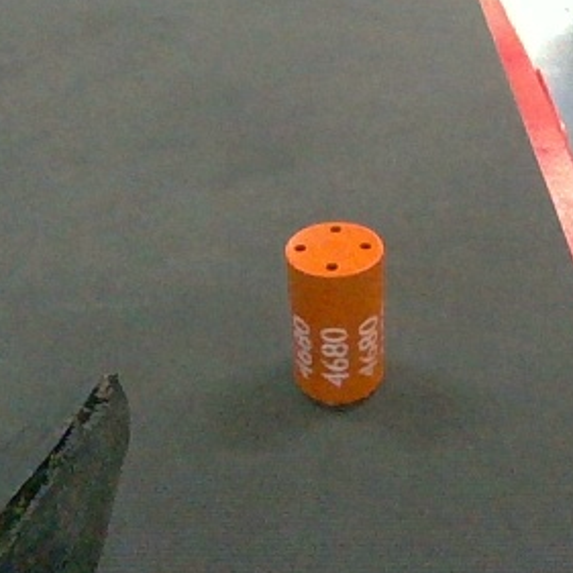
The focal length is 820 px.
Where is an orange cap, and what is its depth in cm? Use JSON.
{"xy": [335, 317], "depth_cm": 36.1}
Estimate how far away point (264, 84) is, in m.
0.762
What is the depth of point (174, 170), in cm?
61.1
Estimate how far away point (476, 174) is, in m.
0.607
